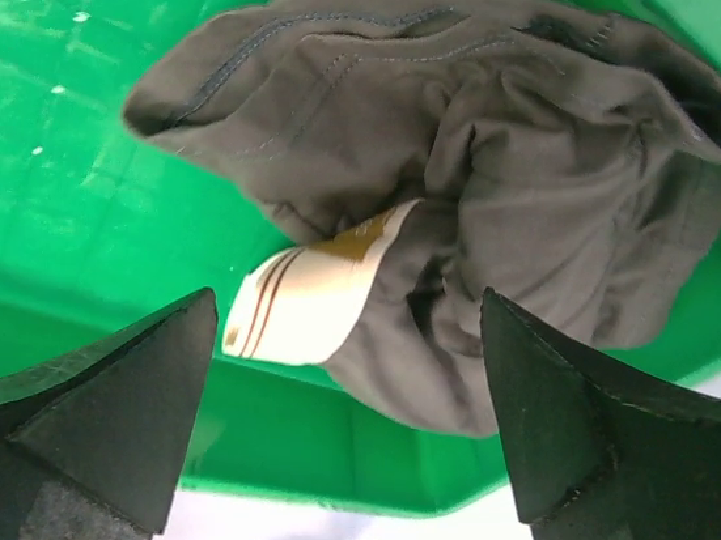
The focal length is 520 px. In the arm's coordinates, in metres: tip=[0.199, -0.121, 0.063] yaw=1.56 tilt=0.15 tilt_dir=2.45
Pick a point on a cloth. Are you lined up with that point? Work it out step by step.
Cloth: at (448, 145)
Spot straight below the gripper: (342, 265)
Error right in the picture ~ 0.033 m
Error up in the picture ~ 0.032 m
Picture right, in the arm's axes = (cos(yaw), sin(yaw)) = (cos(1.56), sin(1.56)) = (0.011, 1.000)
Picture up, in the arm's axes = (-sin(yaw), cos(yaw)) = (-1.000, 0.011)
Move = error right * picture right + error up * picture up = 0.033 * (0.011, 1.000) + 0.032 * (-1.000, 0.011) = (-0.032, 0.033) m
Goal = tip + move = (0.199, -0.121) + (-0.032, 0.033) = (0.167, -0.088) m
Length of the move = sqrt((-0.032)**2 + 0.033**2) = 0.046 m
Lined up (within 0.02 m)? 0.046 >= 0.02, so no
